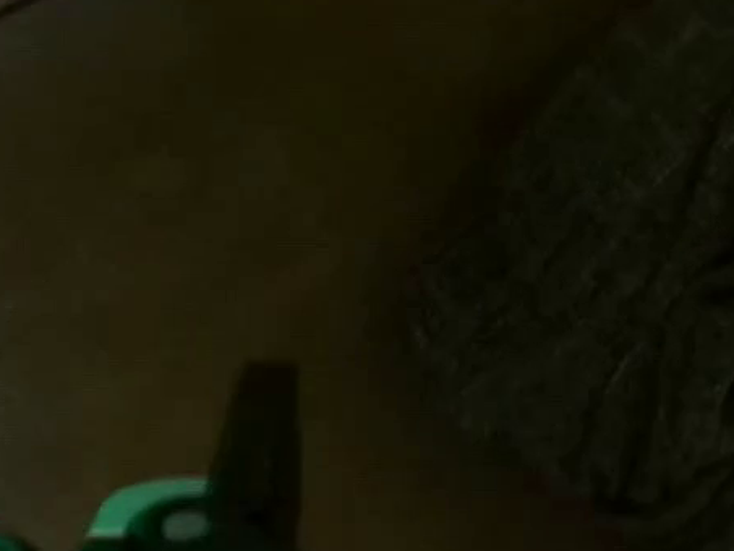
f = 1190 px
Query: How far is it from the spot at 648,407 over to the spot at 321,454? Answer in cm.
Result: 20.4 cm
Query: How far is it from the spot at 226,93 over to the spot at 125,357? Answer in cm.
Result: 16.2 cm
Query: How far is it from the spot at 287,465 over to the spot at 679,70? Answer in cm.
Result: 48.4 cm
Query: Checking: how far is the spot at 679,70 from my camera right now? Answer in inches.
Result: 22.6 in
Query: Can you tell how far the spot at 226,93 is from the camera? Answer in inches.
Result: 26.7 in
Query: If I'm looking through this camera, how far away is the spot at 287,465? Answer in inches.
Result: 5.3 in
